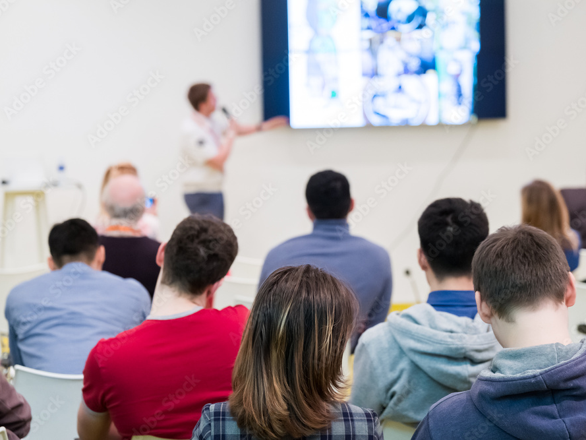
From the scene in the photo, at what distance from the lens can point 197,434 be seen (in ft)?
3.46

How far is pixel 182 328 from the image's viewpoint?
1.51 m

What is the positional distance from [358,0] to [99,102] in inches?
95.7

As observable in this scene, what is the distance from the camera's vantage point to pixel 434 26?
16.1ft

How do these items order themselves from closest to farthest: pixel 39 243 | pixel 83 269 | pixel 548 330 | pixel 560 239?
pixel 548 330 → pixel 83 269 → pixel 560 239 → pixel 39 243

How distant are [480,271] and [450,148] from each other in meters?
4.27

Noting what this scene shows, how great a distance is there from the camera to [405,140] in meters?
5.18

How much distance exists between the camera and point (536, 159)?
518cm

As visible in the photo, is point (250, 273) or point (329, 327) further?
point (250, 273)

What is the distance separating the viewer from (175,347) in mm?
1477

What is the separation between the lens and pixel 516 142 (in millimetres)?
5151

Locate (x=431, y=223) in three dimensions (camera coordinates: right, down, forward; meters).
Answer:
(0.41, 0.01, 1.74)

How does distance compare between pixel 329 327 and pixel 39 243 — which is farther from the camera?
pixel 39 243

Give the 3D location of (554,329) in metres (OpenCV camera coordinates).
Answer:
(0.44, 0.19, 1.00)

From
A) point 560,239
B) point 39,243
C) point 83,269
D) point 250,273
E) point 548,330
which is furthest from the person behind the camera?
point 39,243

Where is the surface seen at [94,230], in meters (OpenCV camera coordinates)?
(-0.83, 0.04, 2.48)

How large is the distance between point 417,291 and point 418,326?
3.89 metres

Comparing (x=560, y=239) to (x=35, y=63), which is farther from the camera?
(x=35, y=63)

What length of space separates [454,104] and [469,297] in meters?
3.76

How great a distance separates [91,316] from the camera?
6.90ft

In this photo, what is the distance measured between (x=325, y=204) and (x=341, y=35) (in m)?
2.81

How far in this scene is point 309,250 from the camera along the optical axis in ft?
8.21

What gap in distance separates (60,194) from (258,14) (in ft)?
7.85
